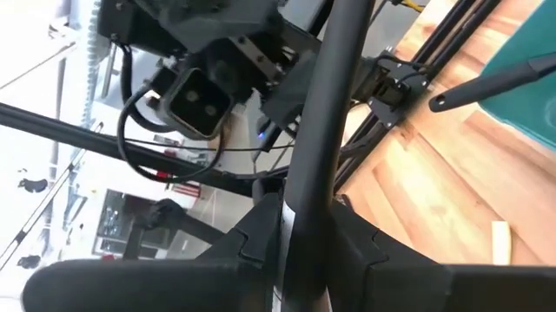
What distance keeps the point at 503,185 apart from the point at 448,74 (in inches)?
9.72

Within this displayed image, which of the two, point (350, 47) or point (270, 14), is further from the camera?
point (270, 14)

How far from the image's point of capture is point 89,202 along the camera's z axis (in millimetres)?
4625

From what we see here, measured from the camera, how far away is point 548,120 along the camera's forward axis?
36.6 centimetres

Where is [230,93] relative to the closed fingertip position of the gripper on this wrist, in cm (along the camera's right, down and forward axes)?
(-4.6, -7.0, 11.4)

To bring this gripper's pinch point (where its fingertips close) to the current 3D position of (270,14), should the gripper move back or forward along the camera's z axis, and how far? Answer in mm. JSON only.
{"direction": "forward", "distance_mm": 24}

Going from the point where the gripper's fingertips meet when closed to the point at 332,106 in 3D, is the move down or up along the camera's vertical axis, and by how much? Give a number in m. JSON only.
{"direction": "up", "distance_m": 0.032}

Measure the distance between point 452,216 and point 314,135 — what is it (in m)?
0.478

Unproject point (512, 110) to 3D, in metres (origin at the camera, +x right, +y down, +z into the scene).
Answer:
(0.291, -0.058, 0.342)

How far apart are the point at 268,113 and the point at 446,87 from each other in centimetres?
47.5

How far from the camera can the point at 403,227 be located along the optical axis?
1.736ft

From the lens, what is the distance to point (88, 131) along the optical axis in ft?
1.947

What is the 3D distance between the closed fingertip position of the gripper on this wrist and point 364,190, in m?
0.584

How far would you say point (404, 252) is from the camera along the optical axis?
6.4cm

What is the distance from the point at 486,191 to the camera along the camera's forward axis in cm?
41.8

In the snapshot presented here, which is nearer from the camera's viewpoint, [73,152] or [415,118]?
[415,118]

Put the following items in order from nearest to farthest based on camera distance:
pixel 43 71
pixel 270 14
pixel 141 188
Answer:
1. pixel 270 14
2. pixel 43 71
3. pixel 141 188

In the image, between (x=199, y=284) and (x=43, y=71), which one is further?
(x=43, y=71)

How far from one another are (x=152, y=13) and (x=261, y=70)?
83mm

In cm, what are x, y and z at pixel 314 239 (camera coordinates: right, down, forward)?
(1.1, 2.3, 7.8)

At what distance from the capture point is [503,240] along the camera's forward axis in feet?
1.230

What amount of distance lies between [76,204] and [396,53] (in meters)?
5.243

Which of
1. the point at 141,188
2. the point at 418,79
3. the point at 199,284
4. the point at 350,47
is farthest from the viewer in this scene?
the point at 141,188

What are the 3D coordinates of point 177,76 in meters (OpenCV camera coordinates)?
(-0.076, -0.063, 0.219)

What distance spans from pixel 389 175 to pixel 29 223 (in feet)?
15.759

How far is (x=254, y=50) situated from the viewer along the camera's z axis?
20.9cm

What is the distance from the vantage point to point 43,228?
13.165ft
